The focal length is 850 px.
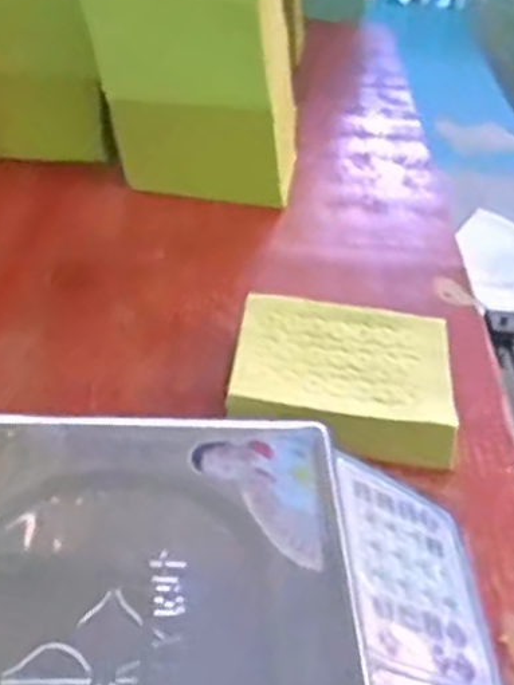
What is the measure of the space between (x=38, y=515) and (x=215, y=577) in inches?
3.69

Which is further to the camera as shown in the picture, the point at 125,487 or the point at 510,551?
the point at 510,551

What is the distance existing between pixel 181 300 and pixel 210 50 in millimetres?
225

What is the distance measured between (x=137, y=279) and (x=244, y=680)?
0.42 meters

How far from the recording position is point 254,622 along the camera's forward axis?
40.5 centimetres

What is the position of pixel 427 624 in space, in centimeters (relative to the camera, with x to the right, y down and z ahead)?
(8.9, 14.6, 46.3)

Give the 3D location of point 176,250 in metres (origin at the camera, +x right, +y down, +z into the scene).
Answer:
(-0.075, -0.087, 0.785)

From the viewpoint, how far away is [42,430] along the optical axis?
1.548ft

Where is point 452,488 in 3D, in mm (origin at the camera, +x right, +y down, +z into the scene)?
(135, 100, 601)

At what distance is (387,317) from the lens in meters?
0.68

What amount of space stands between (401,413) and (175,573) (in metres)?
0.24

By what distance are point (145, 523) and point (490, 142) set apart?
2.56m

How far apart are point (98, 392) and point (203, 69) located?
12.21 inches

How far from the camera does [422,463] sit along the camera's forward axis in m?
0.61

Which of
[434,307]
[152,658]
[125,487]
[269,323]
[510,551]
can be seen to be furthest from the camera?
[434,307]

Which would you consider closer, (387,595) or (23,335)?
(387,595)

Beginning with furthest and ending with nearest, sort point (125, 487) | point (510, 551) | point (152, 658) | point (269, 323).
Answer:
point (269, 323) > point (510, 551) > point (125, 487) > point (152, 658)

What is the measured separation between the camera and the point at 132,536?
0.43m

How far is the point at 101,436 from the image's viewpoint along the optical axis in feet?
1.55

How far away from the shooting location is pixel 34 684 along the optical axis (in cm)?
37.2

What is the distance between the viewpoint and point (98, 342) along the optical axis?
0.68 metres

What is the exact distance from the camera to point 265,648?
0.40m

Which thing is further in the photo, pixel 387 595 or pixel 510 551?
pixel 510 551
